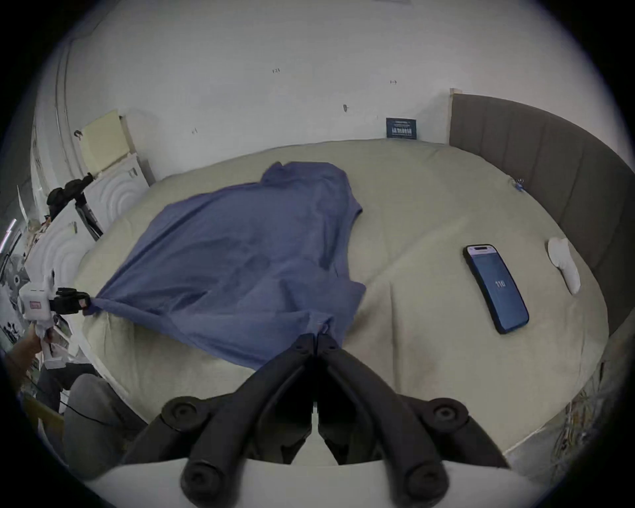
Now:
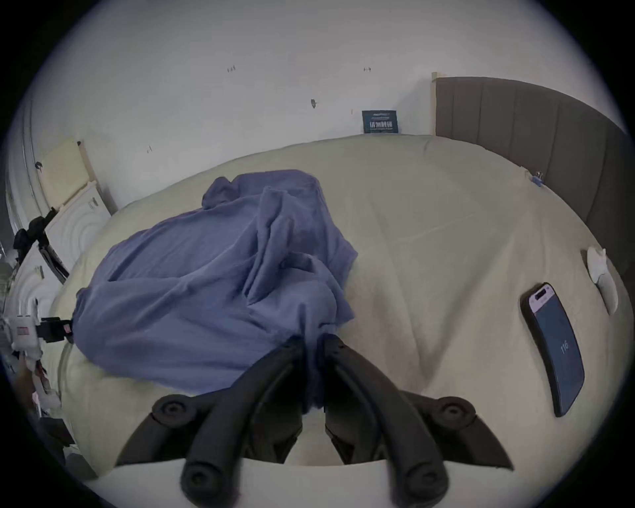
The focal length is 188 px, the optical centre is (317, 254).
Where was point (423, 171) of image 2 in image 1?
[421, 172]
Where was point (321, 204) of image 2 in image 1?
[348, 186]
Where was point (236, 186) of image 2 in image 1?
[289, 169]
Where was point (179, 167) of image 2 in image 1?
[222, 149]
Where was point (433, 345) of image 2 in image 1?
[399, 252]
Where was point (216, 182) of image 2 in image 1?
[273, 165]
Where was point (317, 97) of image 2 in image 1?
[349, 103]
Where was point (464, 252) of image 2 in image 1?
[429, 218]
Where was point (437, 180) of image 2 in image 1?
[428, 179]
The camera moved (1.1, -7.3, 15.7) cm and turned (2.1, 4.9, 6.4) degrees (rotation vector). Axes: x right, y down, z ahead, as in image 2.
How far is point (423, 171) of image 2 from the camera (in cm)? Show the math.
Match in image 1: (421, 172)
Lens distortion: too large to triangulate
Depth by eye ≈ 31.4 cm
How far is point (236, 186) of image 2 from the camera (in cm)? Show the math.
Match in image 1: (289, 169)
Lens distortion: too large to triangulate
Depth by eye ≈ 32.0 cm
